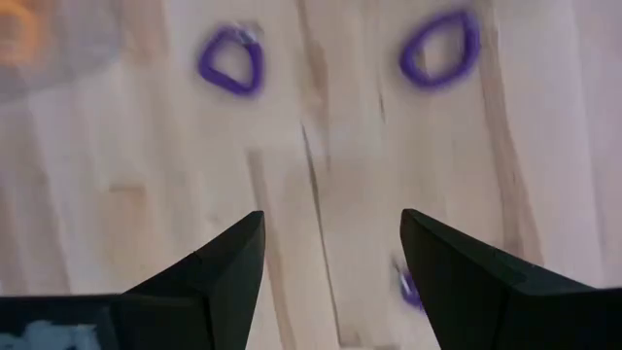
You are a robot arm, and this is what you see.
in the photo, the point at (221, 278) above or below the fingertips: Below.
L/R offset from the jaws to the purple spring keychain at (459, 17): Right by 8.4 cm.
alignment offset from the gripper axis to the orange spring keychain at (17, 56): Left by 24.9 cm, then up by 5.5 cm.
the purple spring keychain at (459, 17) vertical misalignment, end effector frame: Up by 7.8 cm.
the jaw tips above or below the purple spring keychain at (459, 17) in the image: Below.
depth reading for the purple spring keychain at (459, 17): 19.7 cm.
